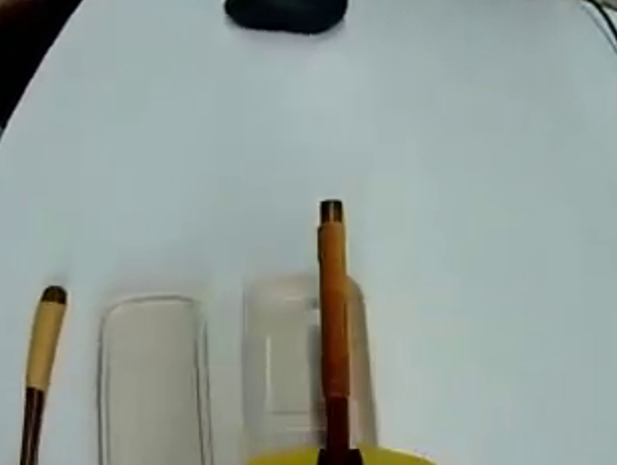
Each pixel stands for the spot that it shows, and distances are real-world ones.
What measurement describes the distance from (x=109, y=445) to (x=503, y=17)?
1.472 ft

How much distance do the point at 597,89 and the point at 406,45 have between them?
17.6 cm

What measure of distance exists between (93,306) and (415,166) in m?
0.194

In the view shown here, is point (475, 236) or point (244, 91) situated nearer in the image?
point (475, 236)

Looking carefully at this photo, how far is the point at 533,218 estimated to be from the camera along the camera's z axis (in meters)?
0.224

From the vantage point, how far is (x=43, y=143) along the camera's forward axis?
255 mm

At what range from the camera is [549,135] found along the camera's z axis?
0.260 m

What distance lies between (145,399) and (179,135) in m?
0.158

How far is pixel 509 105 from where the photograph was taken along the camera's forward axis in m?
0.273

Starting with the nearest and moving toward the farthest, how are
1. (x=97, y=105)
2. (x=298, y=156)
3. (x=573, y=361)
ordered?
(x=573, y=361) < (x=298, y=156) < (x=97, y=105)

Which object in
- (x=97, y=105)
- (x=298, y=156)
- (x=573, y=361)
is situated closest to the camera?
(x=573, y=361)

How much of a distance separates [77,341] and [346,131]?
7.59 inches

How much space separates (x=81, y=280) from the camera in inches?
8.01

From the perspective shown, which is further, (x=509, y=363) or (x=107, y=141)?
(x=107, y=141)

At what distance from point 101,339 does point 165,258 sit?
0.174 feet

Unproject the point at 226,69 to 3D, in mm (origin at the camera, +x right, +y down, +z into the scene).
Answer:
(-60, -117, 286)

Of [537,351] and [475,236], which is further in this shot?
[475,236]

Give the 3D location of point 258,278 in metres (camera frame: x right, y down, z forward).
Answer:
(-0.024, 0.022, 0.205)

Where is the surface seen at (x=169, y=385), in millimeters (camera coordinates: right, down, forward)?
(-64, 68, 177)

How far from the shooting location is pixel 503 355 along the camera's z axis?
184 millimetres

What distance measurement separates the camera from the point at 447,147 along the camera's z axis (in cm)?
24.9

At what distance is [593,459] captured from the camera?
0.154 m

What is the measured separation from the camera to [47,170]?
0.243m
